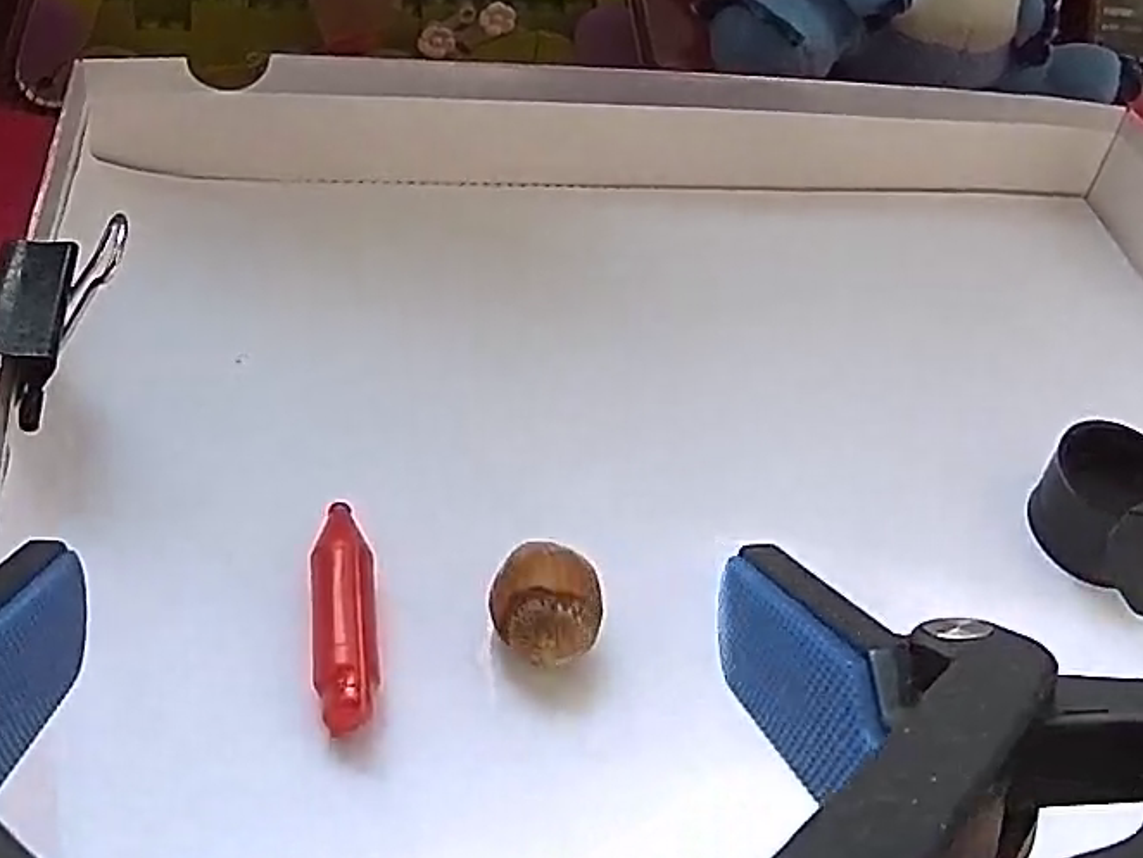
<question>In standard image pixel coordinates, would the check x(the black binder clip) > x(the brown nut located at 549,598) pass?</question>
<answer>No.</answer>
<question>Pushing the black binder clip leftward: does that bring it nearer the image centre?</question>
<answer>No.</answer>
